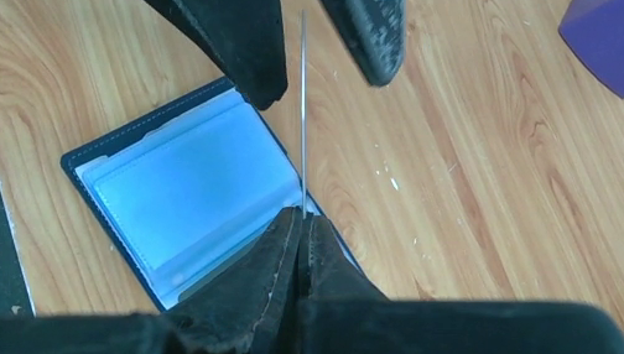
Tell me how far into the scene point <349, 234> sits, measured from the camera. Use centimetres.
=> About 31.5 centimetres from the camera.
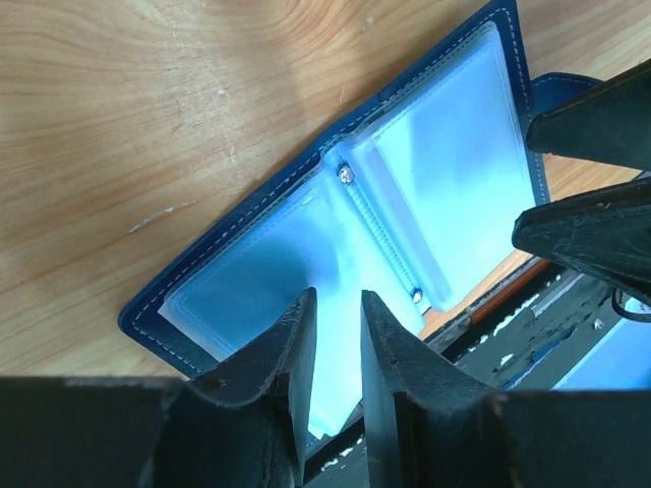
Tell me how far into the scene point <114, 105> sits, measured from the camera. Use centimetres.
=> About 10.3 centimetres from the camera.
